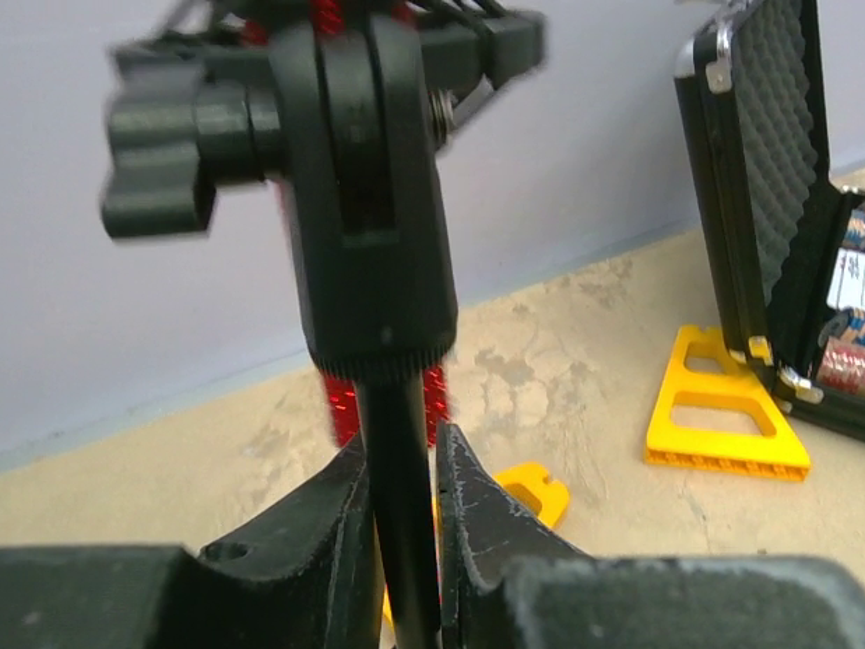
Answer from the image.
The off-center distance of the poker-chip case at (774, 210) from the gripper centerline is 10 in to the right.
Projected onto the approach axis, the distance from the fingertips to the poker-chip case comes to 11 in.
